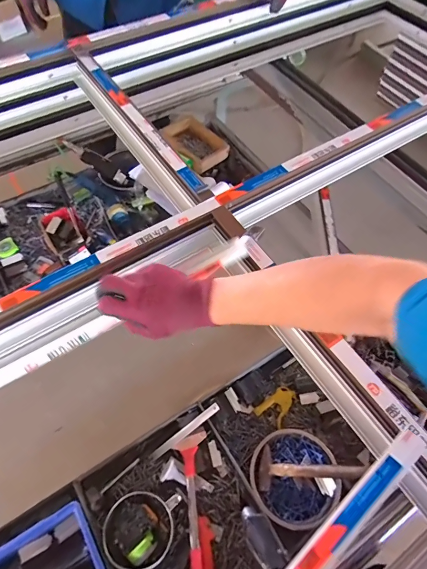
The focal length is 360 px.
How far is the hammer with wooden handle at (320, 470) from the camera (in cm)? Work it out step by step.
Edges: (261, 453), (363, 475)
Physical size: about 23.2 cm
Size in the image = sqrt((363 - 261)^2 + (475 - 453)^2) = 104 px
Depth = focal length * physical size / size in the image = 360 * 23.2 / 104 = 80.3 cm
